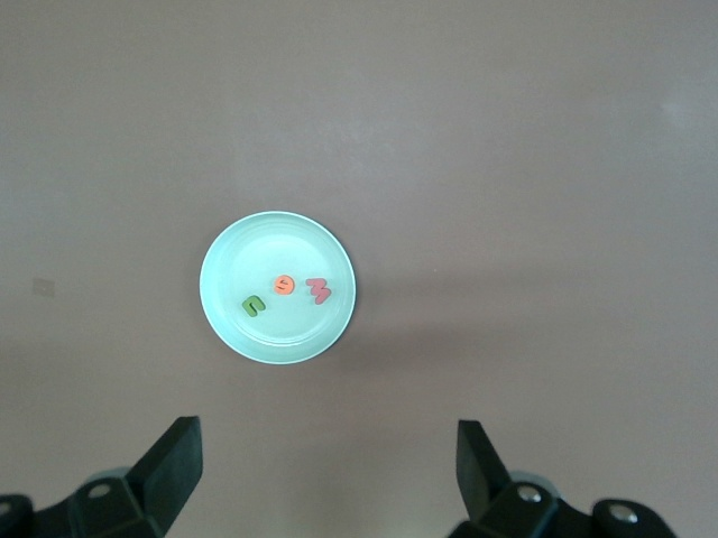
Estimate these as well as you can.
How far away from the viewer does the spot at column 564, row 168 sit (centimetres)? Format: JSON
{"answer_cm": 54.6}
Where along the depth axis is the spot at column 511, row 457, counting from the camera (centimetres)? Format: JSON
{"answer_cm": 60.1}
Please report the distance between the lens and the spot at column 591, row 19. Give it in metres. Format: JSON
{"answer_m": 0.519}
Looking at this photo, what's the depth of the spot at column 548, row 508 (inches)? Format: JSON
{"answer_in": 3.9}
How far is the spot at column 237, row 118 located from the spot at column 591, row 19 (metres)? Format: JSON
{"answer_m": 0.449}
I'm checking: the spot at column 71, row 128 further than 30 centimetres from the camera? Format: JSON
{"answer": true}
